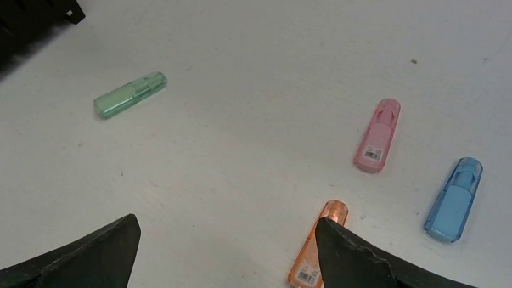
The short translucent orange plastic marker at (x=305, y=280) is on the left or the right of the end effector? right
The blue marker at (x=447, y=221): left or right of the hand? right
Camera view: the pink marker at (x=373, y=151) left or right of the gripper? right
